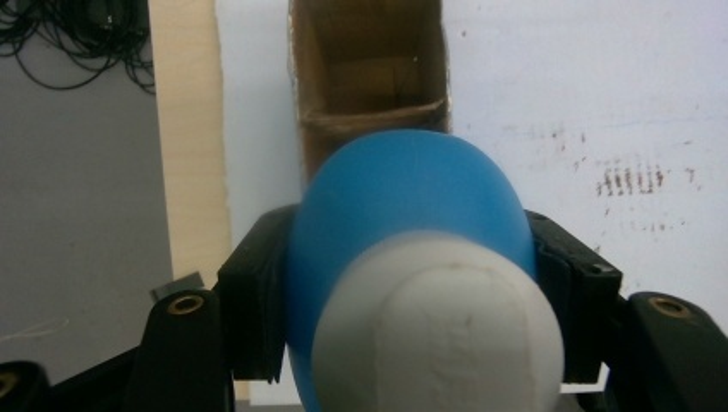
excess range of point [205, 165] relative to the bottle located at [404, 196]	36 centimeters
excess range of point [76, 318] relative to point [370, 55]	74 centimeters
excess range of point [121, 220] relative to the white cap located at [438, 335]	106 centimeters
camera depth of point [72, 187]	113 centimeters
the white cap located at [438, 335] to the bottle located at [404, 196] dist	3 centimeters
point [370, 55] ↔ point [146, 220] distance	100 centimeters
point [88, 131] depth estimate	112 centimeters
depth at point [146, 220]	111 centimeters
